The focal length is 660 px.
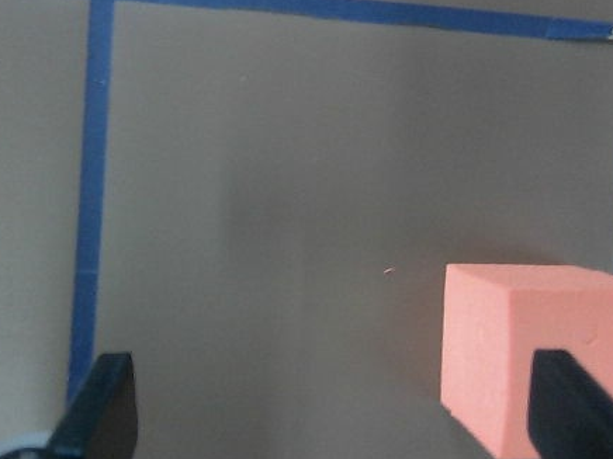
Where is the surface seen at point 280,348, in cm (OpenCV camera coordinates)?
(-1.1, 5.2, 28.8)

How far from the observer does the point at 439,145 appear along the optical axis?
292 mm

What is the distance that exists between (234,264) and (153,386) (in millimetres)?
63

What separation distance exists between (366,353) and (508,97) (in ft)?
0.426

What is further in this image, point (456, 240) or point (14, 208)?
point (456, 240)

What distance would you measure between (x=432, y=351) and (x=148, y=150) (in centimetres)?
15.3

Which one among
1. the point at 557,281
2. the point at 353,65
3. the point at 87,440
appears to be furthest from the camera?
the point at 353,65

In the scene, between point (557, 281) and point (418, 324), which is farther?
point (418, 324)

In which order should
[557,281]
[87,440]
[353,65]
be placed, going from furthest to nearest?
[353,65] > [557,281] > [87,440]

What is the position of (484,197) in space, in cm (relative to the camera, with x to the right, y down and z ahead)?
(7.9, -1.4, 29.6)

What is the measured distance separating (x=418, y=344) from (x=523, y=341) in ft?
0.211

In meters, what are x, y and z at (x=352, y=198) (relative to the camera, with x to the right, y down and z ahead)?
(0.020, -0.014, 0.288)

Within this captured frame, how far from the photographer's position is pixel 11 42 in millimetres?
264

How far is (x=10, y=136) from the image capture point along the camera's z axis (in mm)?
266

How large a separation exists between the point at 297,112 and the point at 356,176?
0.038m

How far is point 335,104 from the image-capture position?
28.4cm

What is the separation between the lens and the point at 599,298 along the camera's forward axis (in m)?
0.243

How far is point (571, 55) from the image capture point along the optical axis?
297 millimetres

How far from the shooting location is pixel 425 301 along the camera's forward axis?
0.296m

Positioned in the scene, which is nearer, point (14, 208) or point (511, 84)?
point (14, 208)

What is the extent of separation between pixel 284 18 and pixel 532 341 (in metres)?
0.163

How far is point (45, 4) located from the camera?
0.264 meters

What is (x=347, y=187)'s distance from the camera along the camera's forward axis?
0.942ft
